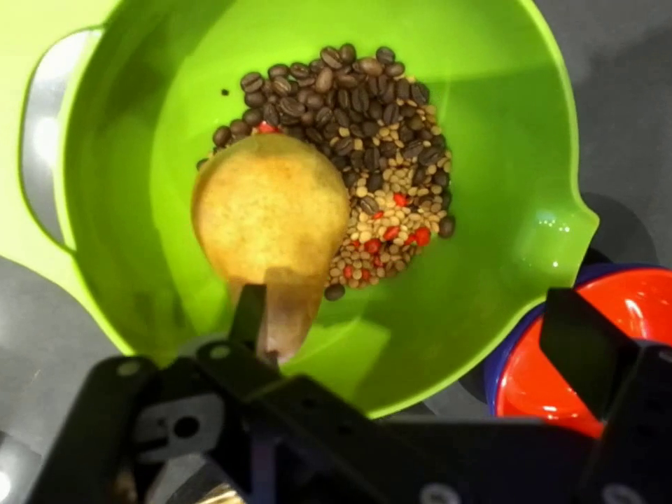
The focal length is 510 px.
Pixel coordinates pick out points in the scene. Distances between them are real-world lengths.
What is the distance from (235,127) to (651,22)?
230mm

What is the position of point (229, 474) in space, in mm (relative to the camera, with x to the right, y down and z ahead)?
(-23, 47, 108)

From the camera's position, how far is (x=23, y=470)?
28.3 centimetres

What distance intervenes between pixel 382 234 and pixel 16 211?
16.2 cm

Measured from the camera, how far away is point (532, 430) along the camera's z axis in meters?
0.096

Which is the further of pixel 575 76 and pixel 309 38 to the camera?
pixel 575 76

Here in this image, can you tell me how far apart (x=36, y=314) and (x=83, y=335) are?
0.084 ft

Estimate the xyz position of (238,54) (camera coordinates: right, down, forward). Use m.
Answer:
(-0.044, -0.090, 0.232)

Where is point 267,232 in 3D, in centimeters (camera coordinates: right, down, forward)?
(-2.5, -0.7, 18.5)

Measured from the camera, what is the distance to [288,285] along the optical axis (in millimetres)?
187

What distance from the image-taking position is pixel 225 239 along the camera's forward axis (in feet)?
0.617

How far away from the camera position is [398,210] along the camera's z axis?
10.16 inches

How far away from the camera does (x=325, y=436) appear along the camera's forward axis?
3.27 inches

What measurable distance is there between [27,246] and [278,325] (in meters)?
0.089

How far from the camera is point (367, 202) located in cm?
25.5

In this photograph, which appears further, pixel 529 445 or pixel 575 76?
pixel 575 76

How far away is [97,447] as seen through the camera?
0.275ft

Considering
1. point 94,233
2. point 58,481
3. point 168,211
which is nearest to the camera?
point 58,481

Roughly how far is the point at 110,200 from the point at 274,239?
0.078 m

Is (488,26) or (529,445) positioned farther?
(488,26)

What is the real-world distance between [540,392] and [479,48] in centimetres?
22.5

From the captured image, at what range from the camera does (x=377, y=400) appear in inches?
8.20

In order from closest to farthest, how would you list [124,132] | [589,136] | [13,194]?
1. [13,194]
2. [124,132]
3. [589,136]
